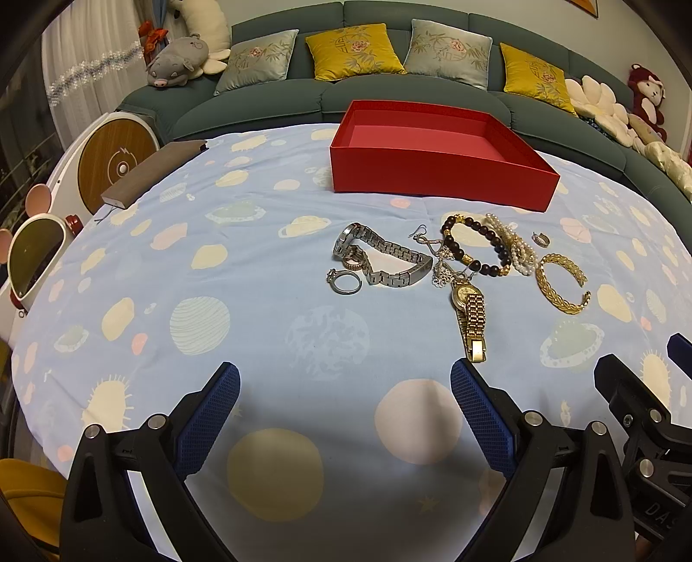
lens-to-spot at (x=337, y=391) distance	137 millimeters
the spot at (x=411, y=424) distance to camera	123 millimeters
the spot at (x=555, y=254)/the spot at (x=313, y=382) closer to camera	The spot at (x=313, y=382)
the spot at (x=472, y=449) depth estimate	110 millimeters
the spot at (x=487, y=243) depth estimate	205 millimeters
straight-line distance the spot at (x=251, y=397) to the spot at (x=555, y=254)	264 millimeters
